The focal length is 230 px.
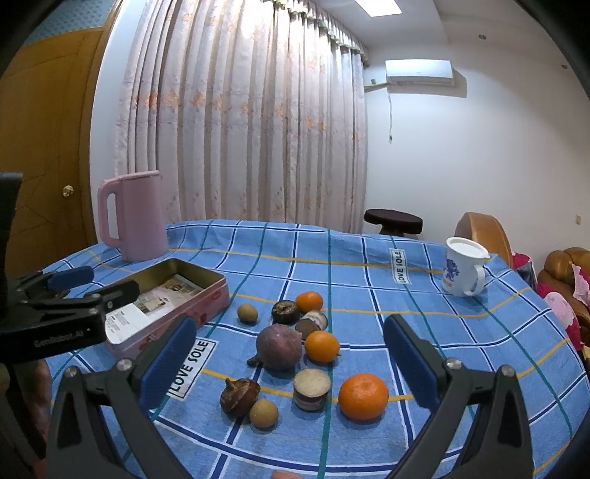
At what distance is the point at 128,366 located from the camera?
0.06m

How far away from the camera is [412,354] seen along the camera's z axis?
76 millimetres

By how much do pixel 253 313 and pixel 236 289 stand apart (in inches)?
3.67

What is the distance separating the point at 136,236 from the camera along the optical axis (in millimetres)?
451

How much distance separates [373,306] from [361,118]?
99.13 inches

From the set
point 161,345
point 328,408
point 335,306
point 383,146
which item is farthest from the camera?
point 383,146

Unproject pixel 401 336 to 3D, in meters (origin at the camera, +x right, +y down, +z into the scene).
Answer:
(0.051, 0.038, 0.088)

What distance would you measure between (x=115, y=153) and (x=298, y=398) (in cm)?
112.9

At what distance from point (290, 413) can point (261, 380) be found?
0.05 meters

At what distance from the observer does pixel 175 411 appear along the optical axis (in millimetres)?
153

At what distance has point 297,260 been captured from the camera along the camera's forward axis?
1.581 ft

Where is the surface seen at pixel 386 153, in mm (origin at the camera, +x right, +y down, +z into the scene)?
(1152, -1161, 2281)

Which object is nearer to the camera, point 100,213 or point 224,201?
point 100,213

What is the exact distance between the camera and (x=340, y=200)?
2.23 meters

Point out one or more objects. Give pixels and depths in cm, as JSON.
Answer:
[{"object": "white mug", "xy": [463, 267], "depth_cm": 32.5}, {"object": "large purple fruit", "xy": [279, 347], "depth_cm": 20.4}]

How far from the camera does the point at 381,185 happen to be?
7.994ft

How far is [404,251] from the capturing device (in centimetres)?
45.3
